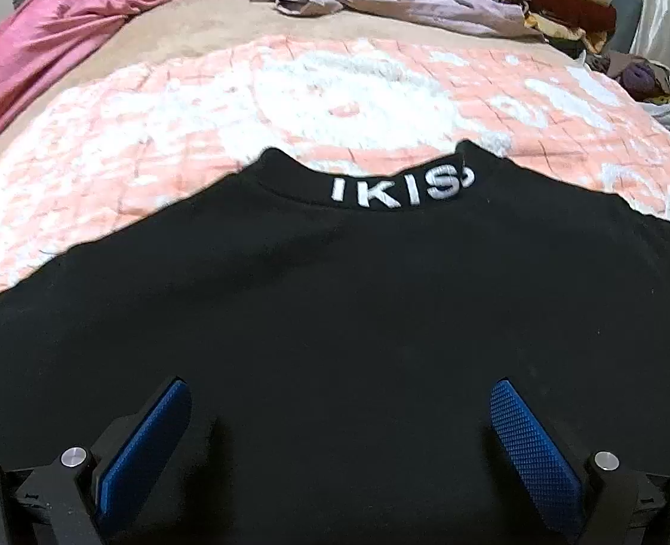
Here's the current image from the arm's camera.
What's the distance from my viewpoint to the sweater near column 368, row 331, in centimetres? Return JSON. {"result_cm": 14.6}
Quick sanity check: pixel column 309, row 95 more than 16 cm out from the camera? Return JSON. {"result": true}
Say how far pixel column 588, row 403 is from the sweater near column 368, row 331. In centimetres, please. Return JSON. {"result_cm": 10.3}
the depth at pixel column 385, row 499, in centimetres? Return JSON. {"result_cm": 10.3}
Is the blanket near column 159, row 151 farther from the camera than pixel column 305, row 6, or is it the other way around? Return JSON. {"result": "pixel column 305, row 6"}
